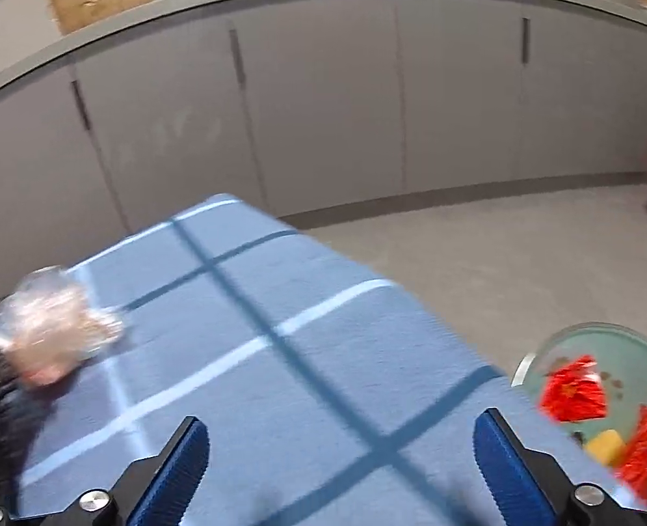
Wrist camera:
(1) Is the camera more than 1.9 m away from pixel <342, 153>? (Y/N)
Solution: N.
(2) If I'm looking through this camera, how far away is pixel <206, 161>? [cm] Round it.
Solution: 107
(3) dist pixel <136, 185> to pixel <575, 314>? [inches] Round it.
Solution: 49
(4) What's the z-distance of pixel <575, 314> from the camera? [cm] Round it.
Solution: 88
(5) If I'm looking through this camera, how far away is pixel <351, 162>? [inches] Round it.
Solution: 46
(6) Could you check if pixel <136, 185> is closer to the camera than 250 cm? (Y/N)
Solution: Y.
